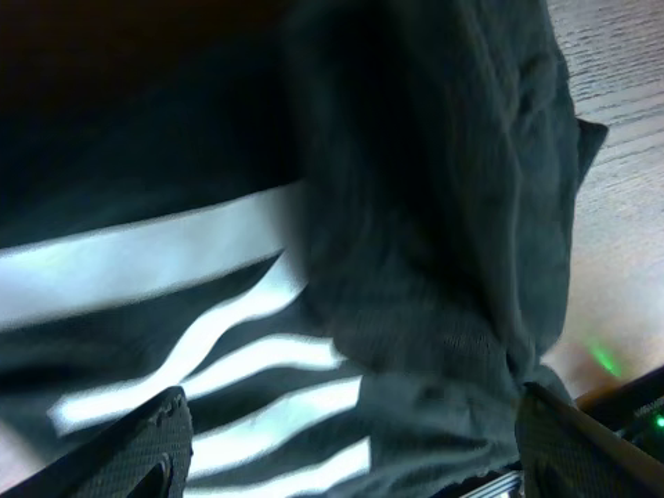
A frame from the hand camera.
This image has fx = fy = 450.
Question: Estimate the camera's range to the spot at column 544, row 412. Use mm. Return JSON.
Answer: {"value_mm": 81}

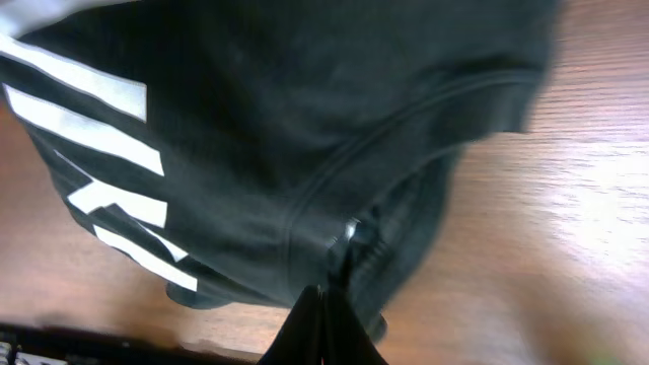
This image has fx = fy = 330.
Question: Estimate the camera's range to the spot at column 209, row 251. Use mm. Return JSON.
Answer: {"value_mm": 175}

